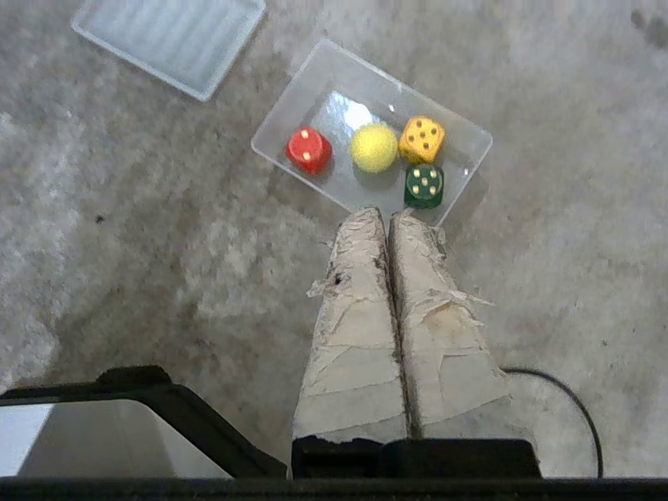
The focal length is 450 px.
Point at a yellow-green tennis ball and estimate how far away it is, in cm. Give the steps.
Location: (374, 141)
Endpoints: (374, 123), (374, 172)
Span in the image = 172 − 123 = 49 px
Real span ≈ 6.5 cm
Distance = focal length × real span / span in the image = 450 × 6.5 / 49 = 59.7 cm
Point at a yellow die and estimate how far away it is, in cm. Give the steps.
Location: (420, 141)
Endpoints: (403, 132), (439, 149)
Span in the image = √((439 − 403)² + (149 − 132)²) = 40 px
Real span ≈ 5.3 cm
Distance = focal length × real span / span in the image = 450 × 5.3 / 40 = 59.6 cm
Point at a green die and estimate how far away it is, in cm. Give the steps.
Location: (424, 183)
Endpoints: (424, 163), (424, 208)
Span in the image = 208 − 163 = 45 px
Real span ≈ 5.8 cm
Distance = focal length × real span / span in the image = 450 × 5.8 / 45 = 58.0 cm
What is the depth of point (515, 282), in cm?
61.1
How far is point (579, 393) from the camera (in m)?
0.588
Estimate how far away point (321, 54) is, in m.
0.674
